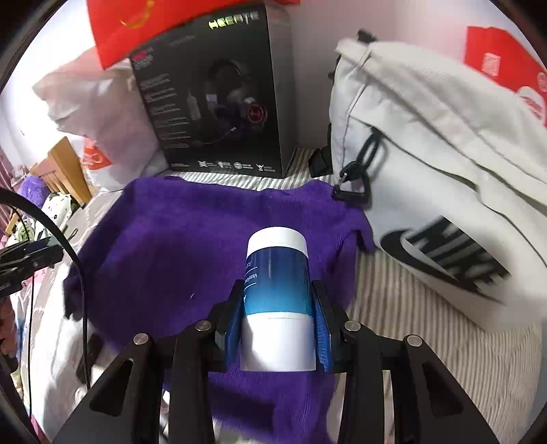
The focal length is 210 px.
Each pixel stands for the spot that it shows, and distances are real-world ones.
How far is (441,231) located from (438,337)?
110 mm

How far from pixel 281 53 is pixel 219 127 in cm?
12.6

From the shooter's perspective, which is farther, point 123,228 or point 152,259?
point 123,228

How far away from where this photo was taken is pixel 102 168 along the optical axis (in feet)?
0.848

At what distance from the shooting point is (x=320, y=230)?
0.203 meters

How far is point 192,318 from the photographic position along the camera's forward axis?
17.6cm

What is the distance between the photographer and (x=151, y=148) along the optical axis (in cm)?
29.7

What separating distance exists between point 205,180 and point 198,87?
0.146 meters

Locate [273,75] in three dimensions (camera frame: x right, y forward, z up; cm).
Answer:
(-0.5, 17.5, 16.3)

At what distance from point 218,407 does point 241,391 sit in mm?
26

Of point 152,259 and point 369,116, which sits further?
point 152,259

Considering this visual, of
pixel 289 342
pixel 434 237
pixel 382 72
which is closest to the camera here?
pixel 289 342

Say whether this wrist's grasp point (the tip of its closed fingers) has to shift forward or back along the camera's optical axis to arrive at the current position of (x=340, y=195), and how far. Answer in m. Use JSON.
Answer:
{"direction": "forward", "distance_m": 0.038}

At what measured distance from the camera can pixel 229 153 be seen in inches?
10.91

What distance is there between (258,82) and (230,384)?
291mm

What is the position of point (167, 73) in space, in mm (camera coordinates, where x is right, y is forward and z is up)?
(-142, 184, 203)

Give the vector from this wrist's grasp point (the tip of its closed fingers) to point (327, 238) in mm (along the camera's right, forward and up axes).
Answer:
(46, 69, 30)

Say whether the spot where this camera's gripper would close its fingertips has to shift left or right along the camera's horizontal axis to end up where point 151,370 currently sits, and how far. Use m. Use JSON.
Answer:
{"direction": "left", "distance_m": 0.045}

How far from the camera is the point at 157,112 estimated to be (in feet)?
0.779

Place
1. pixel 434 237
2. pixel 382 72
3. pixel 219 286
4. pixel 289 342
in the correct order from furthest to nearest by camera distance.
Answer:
pixel 219 286 → pixel 434 237 → pixel 382 72 → pixel 289 342

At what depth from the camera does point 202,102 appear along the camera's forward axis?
0.712 ft

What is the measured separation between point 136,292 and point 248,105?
25.1 cm

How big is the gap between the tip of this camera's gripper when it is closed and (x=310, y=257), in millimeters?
82

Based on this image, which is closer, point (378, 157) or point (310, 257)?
point (378, 157)

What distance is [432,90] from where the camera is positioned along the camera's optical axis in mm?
93

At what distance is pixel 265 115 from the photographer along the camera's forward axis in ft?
0.713

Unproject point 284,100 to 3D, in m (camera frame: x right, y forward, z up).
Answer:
(0.009, 0.227, 0.165)
